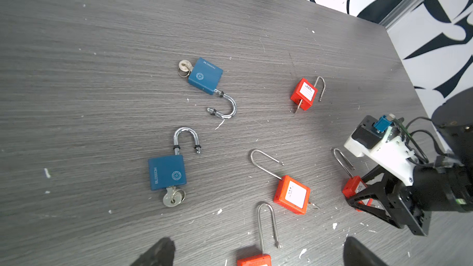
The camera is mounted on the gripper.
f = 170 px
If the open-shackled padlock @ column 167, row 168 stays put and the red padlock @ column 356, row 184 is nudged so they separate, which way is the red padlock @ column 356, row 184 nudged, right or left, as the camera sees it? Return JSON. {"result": "right"}
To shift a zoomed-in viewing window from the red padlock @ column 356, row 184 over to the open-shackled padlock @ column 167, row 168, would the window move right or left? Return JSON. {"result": "left"}
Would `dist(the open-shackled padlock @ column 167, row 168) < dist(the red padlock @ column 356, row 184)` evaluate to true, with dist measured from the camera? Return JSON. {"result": "yes"}
